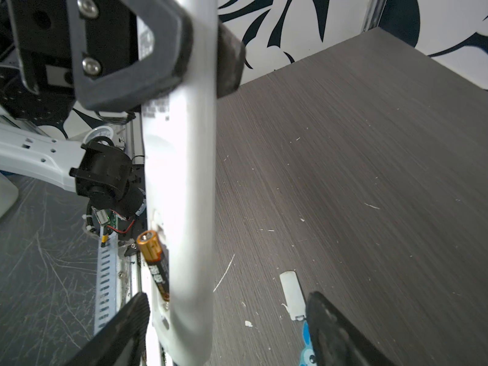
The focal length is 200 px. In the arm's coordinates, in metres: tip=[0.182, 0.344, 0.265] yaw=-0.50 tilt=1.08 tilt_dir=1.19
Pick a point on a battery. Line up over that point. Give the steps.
Battery: pixel (147, 240)
Where the gripper would land: (264, 323)
Offset right in the picture ≈ -0.038 m
Offset up in the picture ≈ 0.026 m
Picture right, in the arm's axes = (cos(yaw), sin(yaw)) = (cos(-0.50), sin(-0.50)) = (0.878, -0.479)
Picture up, in the arm's axes = (-sin(yaw), cos(yaw)) = (0.479, 0.878)
Move = offset right × picture right + offset up × picture up = -0.038 × (0.878, -0.479) + 0.026 × (0.479, 0.878) = (-0.021, 0.041) m
Goal = tip + move = (0.182, 0.344) + (-0.021, 0.041) = (0.161, 0.385) m
Distance to move = √((-0.021)² + 0.041²) = 0.046 m
Lined up before moving (within 0.02 m)? 0.046 ≥ 0.02, so no
